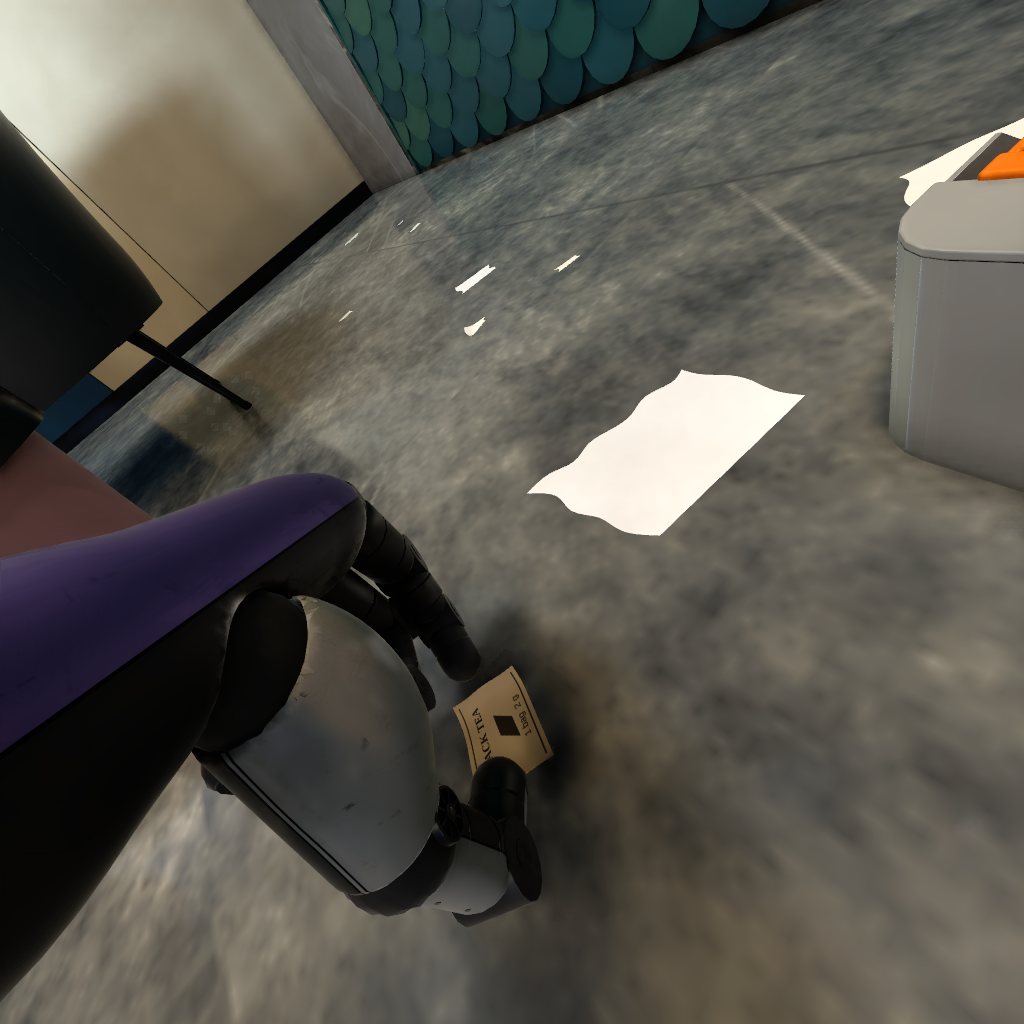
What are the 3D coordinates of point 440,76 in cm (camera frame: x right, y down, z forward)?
(-20.7, -125.9, 137.1)

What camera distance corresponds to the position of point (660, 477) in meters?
0.336

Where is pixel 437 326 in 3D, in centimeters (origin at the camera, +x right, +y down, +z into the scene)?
(-11.6, -28.8, 73.7)

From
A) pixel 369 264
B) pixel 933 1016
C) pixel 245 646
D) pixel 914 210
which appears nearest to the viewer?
pixel 245 646

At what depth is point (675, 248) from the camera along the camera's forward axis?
51.8 centimetres

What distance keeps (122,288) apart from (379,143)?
1444mm

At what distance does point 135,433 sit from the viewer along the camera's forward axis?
1.490 m

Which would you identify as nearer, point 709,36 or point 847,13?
point 847,13

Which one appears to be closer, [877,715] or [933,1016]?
[933,1016]

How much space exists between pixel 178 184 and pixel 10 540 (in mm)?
2136

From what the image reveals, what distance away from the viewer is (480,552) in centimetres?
38.2

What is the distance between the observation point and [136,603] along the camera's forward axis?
0.090 metres

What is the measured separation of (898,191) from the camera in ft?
1.291

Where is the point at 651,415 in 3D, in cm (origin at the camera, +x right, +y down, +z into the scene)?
(11.1, -7.7, 37.9)

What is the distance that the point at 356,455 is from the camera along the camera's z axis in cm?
60.3

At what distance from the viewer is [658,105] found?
854 mm

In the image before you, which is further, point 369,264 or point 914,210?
point 369,264

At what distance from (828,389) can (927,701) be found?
0.653ft

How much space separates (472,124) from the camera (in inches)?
56.37

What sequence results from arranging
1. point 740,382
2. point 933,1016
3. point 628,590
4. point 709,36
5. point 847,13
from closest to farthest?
1. point 933,1016
2. point 628,590
3. point 740,382
4. point 847,13
5. point 709,36

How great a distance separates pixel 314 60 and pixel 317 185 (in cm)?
41.8

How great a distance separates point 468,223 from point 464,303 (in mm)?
405

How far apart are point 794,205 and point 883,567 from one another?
0.401 m
